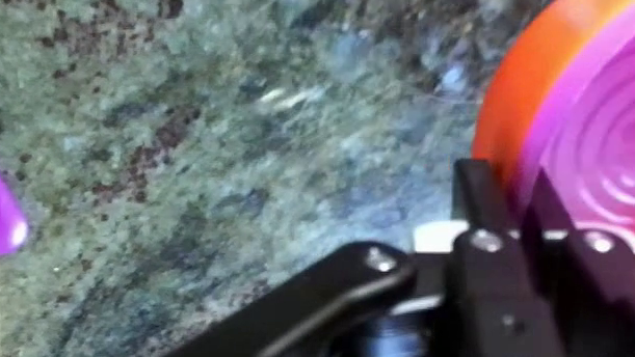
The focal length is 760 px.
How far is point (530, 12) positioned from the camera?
0.867ft

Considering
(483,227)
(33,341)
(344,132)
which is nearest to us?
(483,227)

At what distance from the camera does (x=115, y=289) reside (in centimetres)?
29.8

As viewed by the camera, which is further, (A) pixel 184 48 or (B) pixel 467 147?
(B) pixel 467 147

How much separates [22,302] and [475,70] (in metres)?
0.190

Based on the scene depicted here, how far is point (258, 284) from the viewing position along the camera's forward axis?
0.304 metres

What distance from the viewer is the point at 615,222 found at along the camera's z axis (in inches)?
8.16

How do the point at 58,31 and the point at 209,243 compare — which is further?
the point at 209,243

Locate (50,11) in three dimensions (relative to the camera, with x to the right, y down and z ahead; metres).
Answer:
(-0.086, -0.054, 0.249)

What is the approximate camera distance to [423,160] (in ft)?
0.941

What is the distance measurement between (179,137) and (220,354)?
181 mm

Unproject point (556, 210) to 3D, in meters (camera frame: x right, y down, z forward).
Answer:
(0.045, 0.006, 0.141)

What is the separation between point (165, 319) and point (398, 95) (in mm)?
127

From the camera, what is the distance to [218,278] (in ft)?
0.986

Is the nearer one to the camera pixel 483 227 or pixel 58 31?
pixel 483 227

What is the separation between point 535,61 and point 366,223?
0.489ft

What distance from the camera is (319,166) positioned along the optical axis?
284mm

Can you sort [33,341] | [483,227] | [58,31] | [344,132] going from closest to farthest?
[483,227] < [58,31] < [344,132] < [33,341]

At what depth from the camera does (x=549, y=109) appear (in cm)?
14.3

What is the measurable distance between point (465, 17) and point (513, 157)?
0.411ft

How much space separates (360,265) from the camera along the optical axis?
119 millimetres

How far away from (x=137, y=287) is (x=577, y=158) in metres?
0.177

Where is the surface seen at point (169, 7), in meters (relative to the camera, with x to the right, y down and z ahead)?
(-0.049, -0.057, 0.252)
